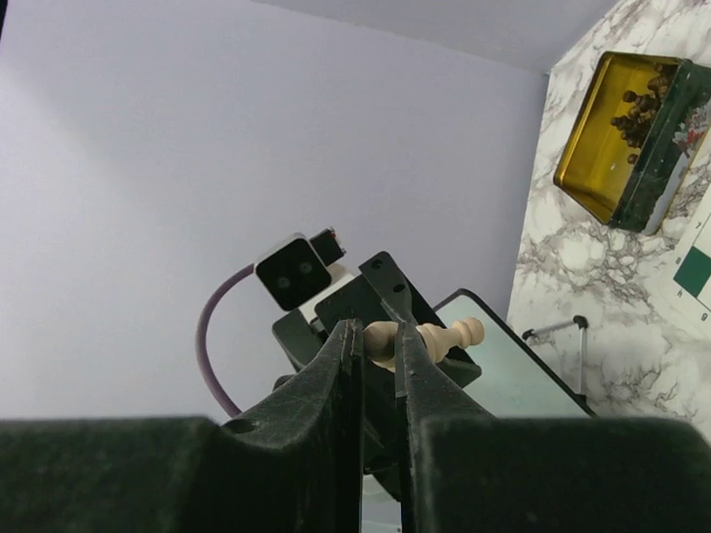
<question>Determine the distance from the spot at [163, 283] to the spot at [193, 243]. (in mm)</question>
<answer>83 millimetres.</answer>
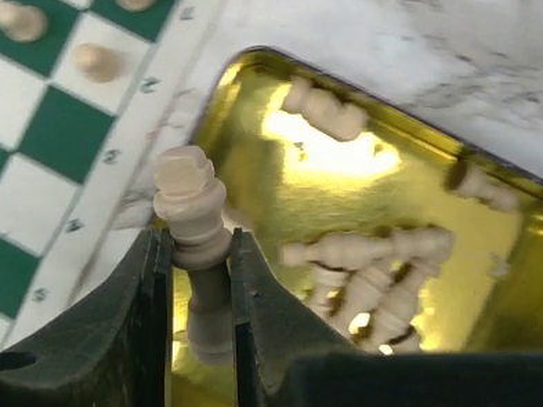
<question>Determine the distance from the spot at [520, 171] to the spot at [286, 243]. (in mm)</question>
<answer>100 millimetres.</answer>
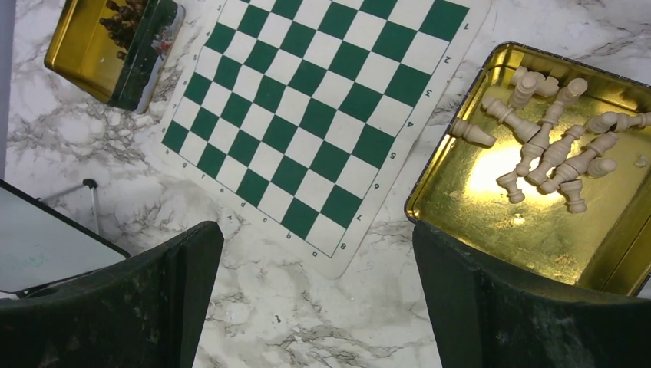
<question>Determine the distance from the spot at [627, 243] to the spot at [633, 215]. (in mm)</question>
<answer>25 millimetres.</answer>
